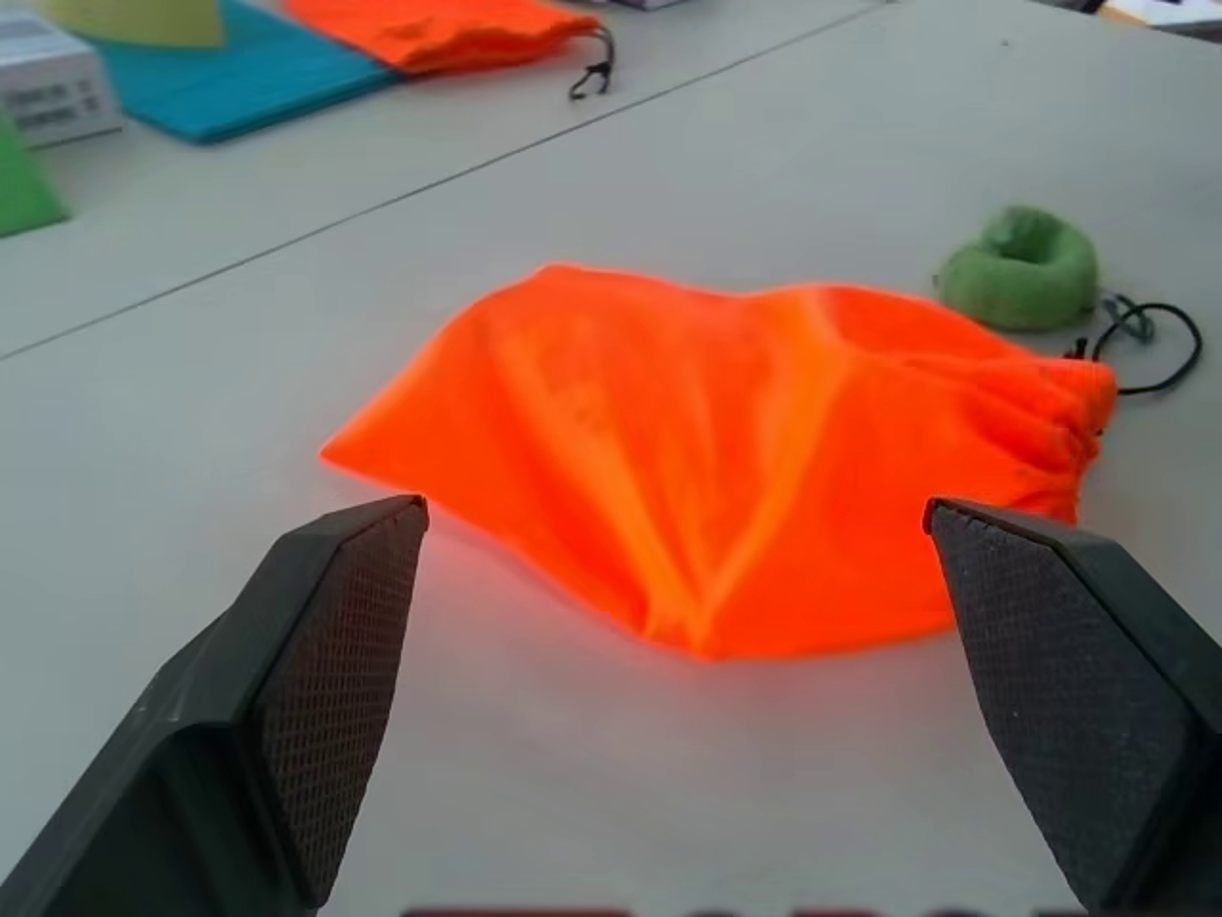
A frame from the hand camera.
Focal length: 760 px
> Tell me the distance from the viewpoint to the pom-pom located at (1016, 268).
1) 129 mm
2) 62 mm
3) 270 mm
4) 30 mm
3) 270 mm
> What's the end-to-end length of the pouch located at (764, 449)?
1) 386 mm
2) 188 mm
2) 188 mm
